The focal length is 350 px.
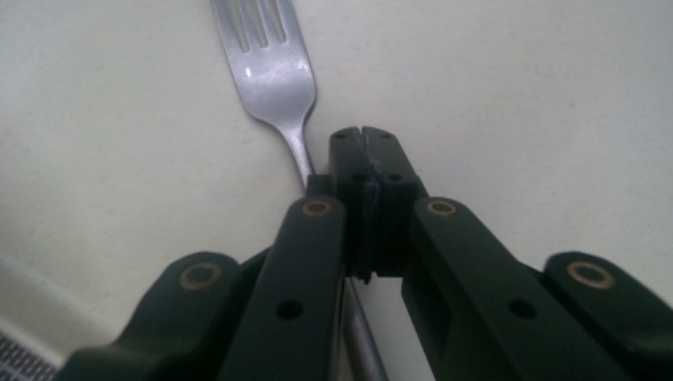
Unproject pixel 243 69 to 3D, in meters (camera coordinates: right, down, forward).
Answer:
(-0.028, -0.037, 0.104)

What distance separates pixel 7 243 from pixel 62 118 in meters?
0.038

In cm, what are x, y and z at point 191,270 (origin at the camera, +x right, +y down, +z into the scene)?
(-2.6, 1.4, 6.2)

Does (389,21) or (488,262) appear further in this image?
(389,21)

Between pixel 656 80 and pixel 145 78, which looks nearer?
pixel 145 78

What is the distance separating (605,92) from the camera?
0.410 ft

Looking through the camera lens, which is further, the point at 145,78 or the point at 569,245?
the point at 569,245

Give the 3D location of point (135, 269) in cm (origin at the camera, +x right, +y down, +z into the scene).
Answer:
(-5.9, 2.3, 10.1)

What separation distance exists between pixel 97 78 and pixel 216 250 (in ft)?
0.199

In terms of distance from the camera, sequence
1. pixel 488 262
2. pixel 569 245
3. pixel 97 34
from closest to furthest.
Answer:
pixel 488 262, pixel 97 34, pixel 569 245

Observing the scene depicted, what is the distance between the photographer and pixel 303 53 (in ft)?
0.351

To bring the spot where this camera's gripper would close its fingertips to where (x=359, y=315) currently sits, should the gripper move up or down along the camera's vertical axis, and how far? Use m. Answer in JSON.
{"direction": "down", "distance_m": 0.040}

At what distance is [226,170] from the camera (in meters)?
0.105

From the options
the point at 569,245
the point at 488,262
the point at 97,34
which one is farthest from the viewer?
the point at 569,245

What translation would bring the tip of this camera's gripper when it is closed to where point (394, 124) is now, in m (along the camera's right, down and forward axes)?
(0.014, -0.017, 0.005)

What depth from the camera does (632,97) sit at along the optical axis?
12.7 cm

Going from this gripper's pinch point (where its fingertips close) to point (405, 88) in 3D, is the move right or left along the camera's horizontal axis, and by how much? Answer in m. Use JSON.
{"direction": "right", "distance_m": 0.018}

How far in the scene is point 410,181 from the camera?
79 millimetres

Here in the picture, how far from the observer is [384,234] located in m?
0.082

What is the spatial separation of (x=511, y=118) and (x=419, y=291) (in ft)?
0.251

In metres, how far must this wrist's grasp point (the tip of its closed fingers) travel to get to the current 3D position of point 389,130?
0.020

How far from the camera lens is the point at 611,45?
0.125 m

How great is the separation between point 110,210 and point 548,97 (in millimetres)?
148

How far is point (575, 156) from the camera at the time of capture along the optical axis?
123mm

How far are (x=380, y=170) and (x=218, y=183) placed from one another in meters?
0.051

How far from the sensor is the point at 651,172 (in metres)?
0.129
